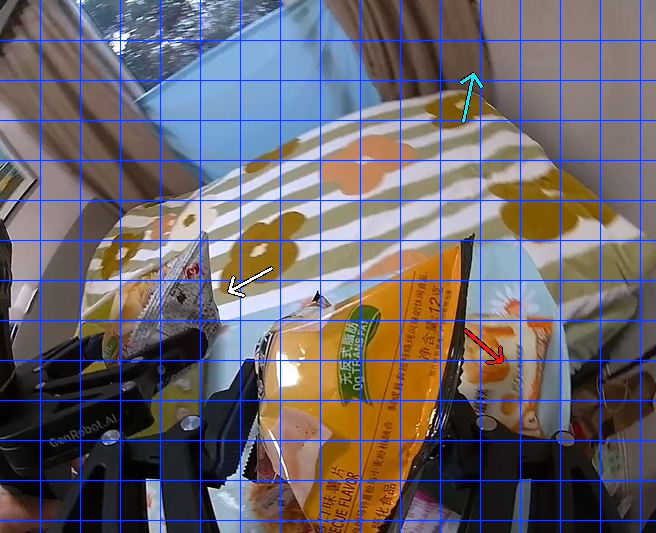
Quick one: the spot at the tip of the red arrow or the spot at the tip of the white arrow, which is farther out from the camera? I think the spot at the tip of the white arrow.
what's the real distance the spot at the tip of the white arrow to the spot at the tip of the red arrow Roughly 71.2 centimetres in a straight line.
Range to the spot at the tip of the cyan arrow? 89.2 centimetres, roughly.
